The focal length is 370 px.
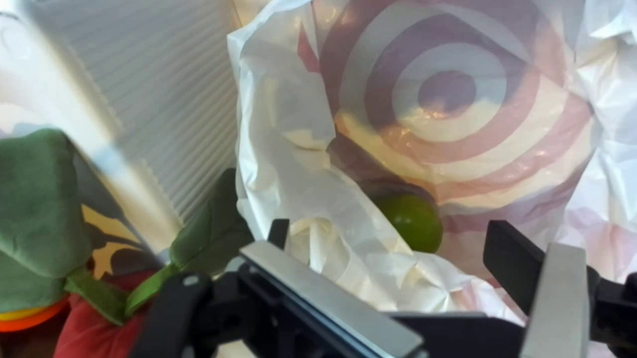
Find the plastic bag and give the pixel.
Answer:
(278, 99)

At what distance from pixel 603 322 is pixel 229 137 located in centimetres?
23.9

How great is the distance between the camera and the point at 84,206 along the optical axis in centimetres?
23.0

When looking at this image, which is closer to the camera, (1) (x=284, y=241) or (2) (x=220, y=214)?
(1) (x=284, y=241)

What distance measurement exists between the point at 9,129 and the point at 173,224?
0.10 meters

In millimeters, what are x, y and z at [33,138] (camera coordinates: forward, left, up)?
(191, 150, 22)

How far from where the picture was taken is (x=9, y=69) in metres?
0.18

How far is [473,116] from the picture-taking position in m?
0.30

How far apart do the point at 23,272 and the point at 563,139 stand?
0.38 metres

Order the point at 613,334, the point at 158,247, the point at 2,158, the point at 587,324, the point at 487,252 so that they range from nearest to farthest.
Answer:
the point at 587,324
the point at 613,334
the point at 487,252
the point at 2,158
the point at 158,247

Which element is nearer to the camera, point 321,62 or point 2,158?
point 2,158

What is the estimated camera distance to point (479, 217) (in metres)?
0.35

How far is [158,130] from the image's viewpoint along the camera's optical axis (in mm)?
210

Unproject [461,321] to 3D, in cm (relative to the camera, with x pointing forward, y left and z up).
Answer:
(9.2, -3.5, -3.5)

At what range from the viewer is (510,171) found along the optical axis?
0.32 m

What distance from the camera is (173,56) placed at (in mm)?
226

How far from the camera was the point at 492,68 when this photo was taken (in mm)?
276

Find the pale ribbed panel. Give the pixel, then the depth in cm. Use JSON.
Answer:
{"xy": [149, 99], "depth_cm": 20.6}

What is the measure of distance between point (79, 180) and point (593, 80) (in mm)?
342
